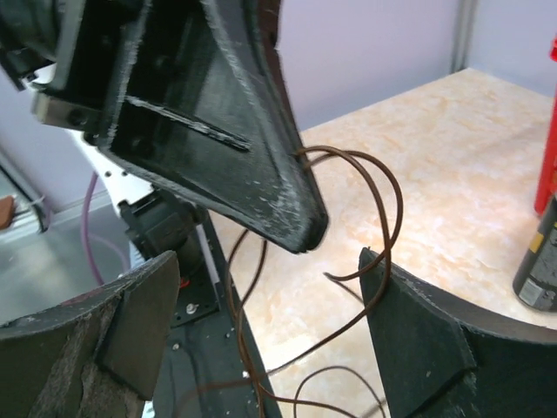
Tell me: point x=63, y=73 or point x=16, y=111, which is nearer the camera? Point x=63, y=73.
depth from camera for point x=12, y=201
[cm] Approximately 75.2 centimeters.
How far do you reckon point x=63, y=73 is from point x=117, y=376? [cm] Approximately 10.0 centimeters.
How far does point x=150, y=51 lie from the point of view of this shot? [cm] Approximately 11.7 centimeters.
